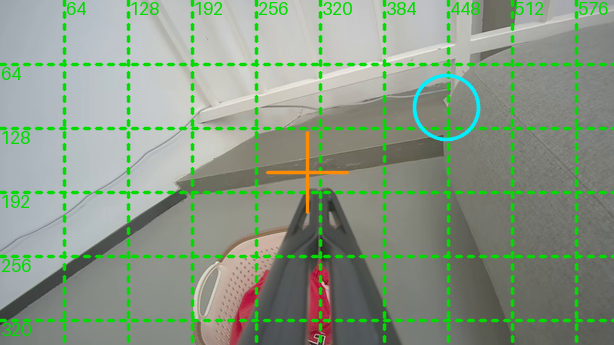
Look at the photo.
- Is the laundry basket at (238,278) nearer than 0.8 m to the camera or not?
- yes
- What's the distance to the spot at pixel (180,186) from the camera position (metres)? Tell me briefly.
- 0.965 m, roughly.
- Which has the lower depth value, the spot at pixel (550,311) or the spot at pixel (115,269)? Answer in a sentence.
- That would be the spot at pixel (550,311).
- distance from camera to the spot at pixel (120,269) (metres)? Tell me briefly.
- About 0.793 m from the camera.
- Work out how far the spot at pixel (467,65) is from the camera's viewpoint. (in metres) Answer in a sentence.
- Its depth is about 0.667 m.
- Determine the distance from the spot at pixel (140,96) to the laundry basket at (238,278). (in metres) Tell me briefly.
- Straight line: 0.650 m.
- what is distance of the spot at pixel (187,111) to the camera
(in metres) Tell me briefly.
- 0.880 m from the camera.
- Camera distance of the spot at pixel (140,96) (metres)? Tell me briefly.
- Maybe 0.789 m.
